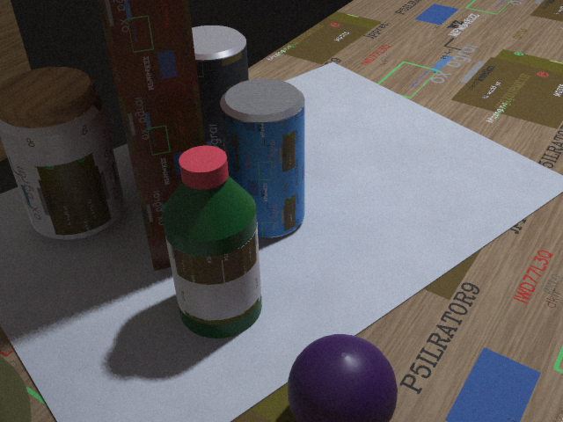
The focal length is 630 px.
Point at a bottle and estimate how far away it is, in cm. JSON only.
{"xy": [213, 246], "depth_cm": 39.9}
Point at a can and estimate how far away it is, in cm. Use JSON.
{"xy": [267, 150], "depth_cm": 47.8}
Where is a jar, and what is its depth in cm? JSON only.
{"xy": [61, 152], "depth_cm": 48.3}
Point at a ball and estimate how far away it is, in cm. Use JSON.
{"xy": [341, 381], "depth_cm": 35.1}
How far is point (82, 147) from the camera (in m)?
0.491
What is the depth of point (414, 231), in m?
0.542
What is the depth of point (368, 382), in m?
0.353
